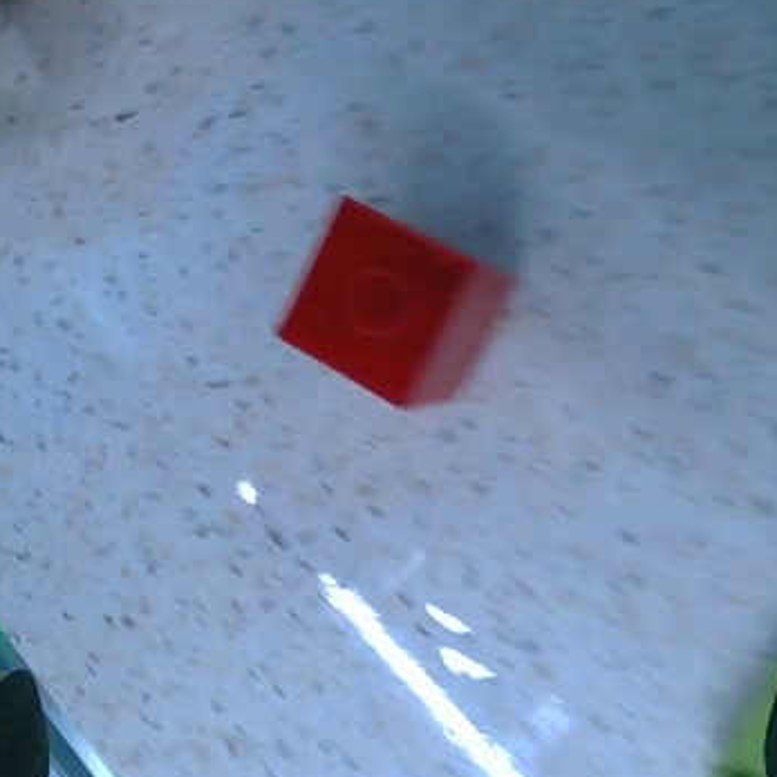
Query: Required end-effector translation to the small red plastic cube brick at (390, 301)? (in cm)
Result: 0.2 left, 1.2 up, 9.2 forward
